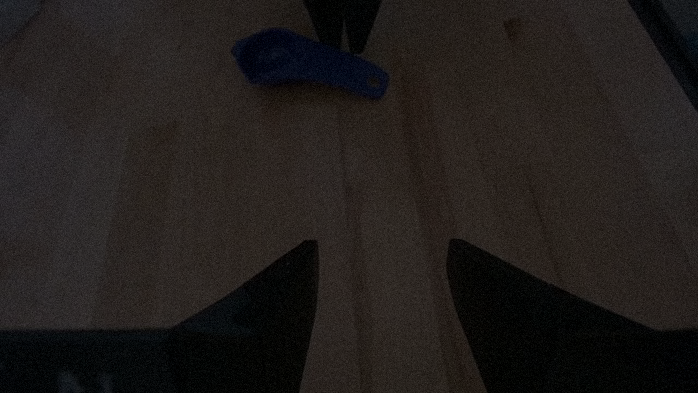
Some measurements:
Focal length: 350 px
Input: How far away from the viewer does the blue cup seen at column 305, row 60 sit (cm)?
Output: 26.6 centimetres
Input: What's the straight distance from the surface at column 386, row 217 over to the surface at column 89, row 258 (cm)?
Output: 22.3 centimetres
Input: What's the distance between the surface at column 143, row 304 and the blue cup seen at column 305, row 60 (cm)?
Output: 20.8 centimetres
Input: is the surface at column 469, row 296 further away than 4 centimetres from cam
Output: Yes
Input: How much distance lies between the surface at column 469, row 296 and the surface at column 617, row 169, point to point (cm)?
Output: 18.4 centimetres
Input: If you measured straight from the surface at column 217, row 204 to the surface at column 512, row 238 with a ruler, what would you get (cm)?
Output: 20.1 centimetres
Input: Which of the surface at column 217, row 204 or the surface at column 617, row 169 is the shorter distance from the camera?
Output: The surface at column 617, row 169
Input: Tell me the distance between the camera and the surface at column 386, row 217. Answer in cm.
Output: 22.9 centimetres
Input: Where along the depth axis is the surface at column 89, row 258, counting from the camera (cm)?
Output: 26.2 centimetres
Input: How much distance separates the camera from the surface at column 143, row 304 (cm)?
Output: 23.8 centimetres
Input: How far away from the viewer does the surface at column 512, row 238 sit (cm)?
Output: 20.8 centimetres
